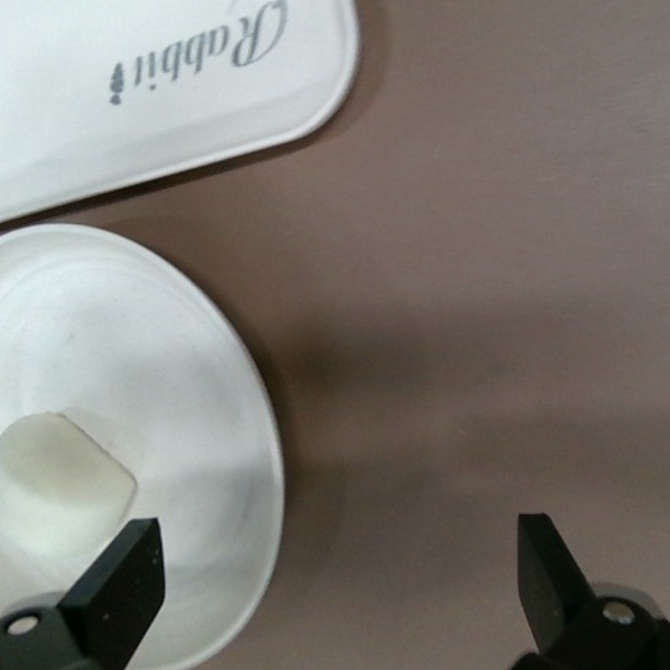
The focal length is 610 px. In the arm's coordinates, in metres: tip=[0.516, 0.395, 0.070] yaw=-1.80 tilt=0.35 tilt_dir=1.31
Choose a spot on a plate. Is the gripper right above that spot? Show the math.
Plate: at (63, 320)
Where the gripper would land: (414, 444)
Error right in the picture ≈ -0.163 m
Error up in the picture ≈ 0.045 m
Picture right, in the arm's axes = (cos(yaw), sin(yaw)) = (cos(-1.80), sin(-1.80)) = (-0.227, -0.974)
Picture up, in the arm's axes = (-sin(yaw), cos(yaw)) = (0.974, -0.227)
Move = error right × picture right + error up × picture up = -0.163 × (-0.227, -0.974) + 0.045 × (0.974, -0.227) = (0.081, 0.149) m
Goal = tip + move = (0.516, 0.395) + (0.081, 0.149) = (0.597, 0.544) m
Distance to move = √(0.081² + 0.149²) = 0.170 m
Lined up (within 0.02 m)? 0.170 ≥ 0.02, so no
